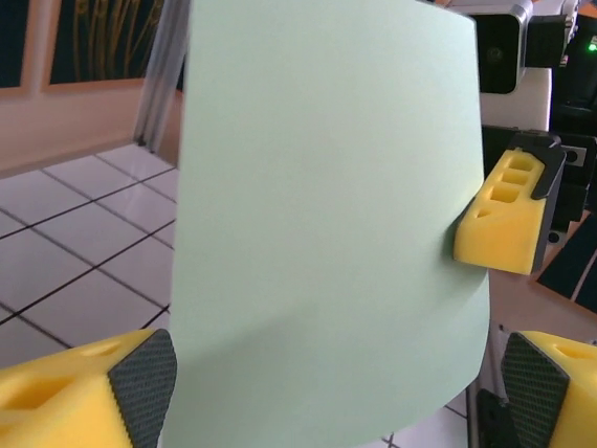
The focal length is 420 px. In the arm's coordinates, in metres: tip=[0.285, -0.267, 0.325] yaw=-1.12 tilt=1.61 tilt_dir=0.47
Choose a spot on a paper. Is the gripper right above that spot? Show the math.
Paper: pixel (331, 322)
Going straight down, the gripper lands: below the image
Offset right in the image ≈ 0.008 m
Offset up in the image ≈ 0.039 m
Image right, in the arm's axes = (cos(yaw), sin(yaw)) = (cos(-1.12), sin(-1.12)) = (0.436, -0.900)
Image up, in the arm's axes = (-sin(yaw), cos(yaw)) = (0.900, 0.436)
Move = offset right * image right + offset up * image up = 0.008 * (0.436, -0.900) + 0.039 * (0.900, 0.436) = (0.039, 0.010) m
New position = tip + move = (0.285, -0.267) + (0.039, 0.010) = (0.324, -0.257) m
Length of the move = sqrt(0.039^2 + 0.010^2) = 0.040 m
Lined up (within 0.02 m)? 0.040 >= 0.02, so no
